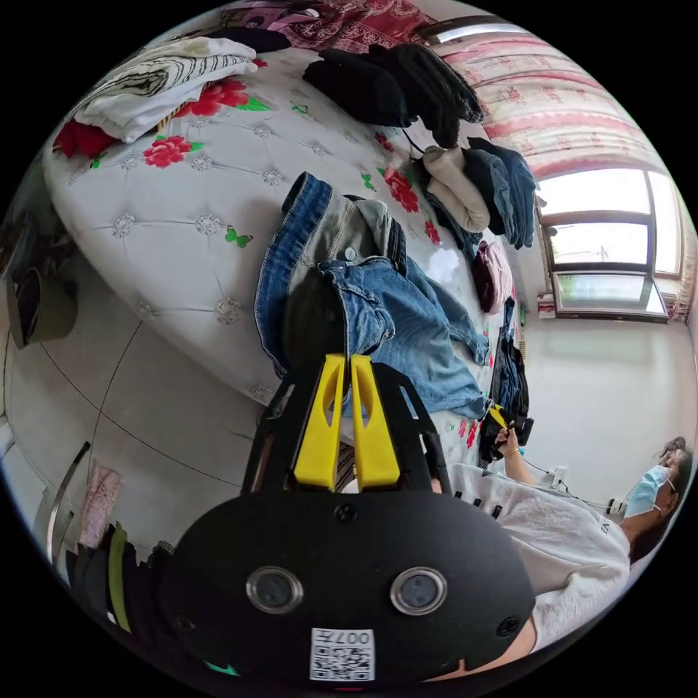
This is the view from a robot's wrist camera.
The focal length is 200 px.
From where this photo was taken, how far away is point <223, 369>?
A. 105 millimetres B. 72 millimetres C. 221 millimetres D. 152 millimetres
C.
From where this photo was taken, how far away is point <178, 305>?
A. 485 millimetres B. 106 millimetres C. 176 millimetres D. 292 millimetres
C.
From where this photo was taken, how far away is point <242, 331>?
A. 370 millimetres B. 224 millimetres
B.
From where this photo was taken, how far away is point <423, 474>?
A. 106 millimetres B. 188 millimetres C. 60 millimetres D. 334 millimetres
C.
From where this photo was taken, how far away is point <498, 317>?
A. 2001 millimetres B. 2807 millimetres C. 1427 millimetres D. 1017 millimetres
D.
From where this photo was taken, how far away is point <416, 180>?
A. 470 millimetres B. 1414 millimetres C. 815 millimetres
A.
